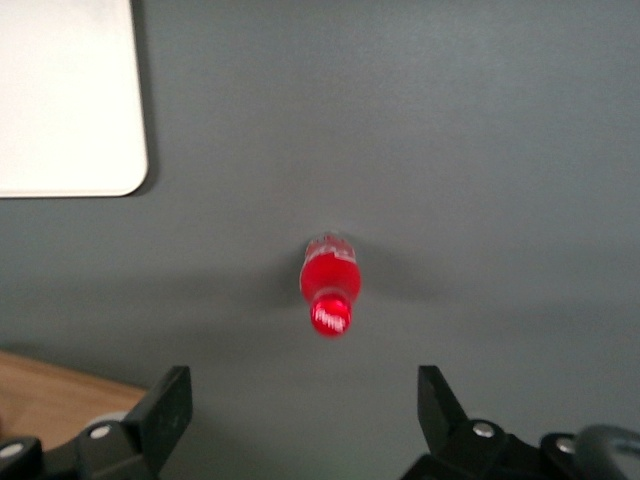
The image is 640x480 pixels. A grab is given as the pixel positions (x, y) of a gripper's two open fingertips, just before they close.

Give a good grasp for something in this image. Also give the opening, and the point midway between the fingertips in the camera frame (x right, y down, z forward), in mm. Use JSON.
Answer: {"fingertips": [[290, 312], [365, 280]], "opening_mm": 57, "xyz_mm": [2, 39, 268]}

